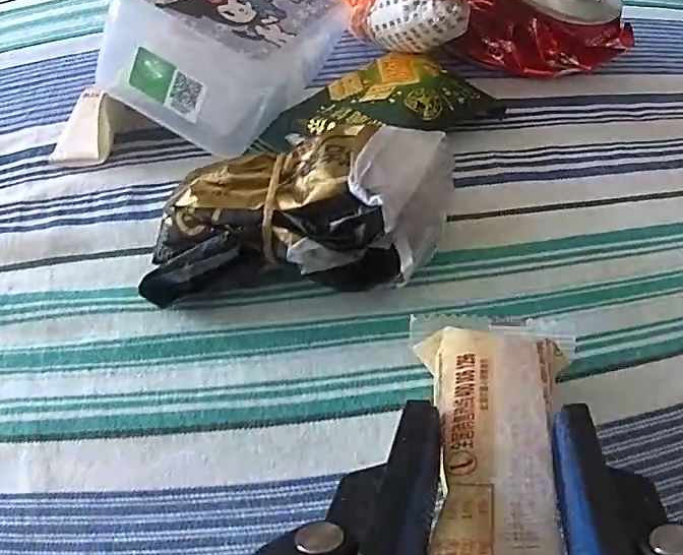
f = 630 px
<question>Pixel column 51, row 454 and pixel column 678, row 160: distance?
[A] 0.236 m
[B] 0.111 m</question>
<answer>A</answer>
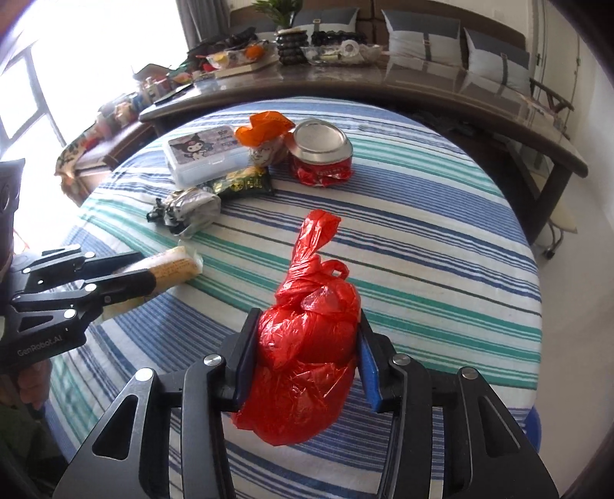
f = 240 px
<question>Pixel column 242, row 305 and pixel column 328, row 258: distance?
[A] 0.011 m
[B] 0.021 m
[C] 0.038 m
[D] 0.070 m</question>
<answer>D</answer>
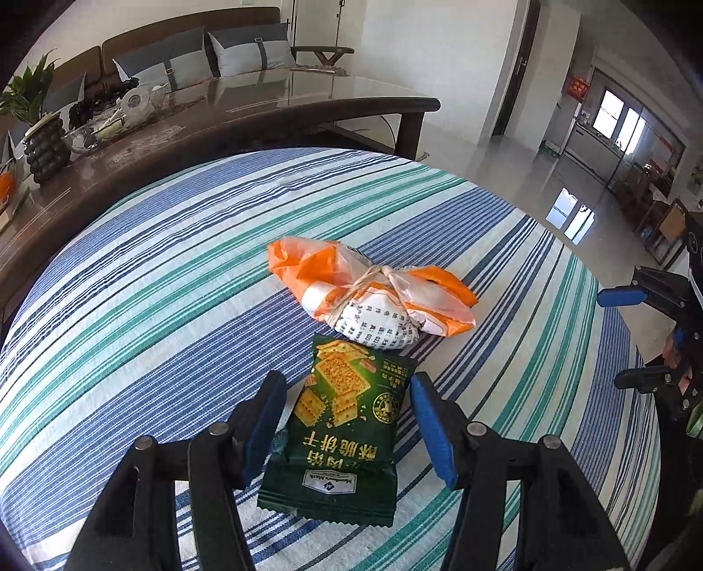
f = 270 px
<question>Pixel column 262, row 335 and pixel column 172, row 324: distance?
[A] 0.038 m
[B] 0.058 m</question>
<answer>B</answer>
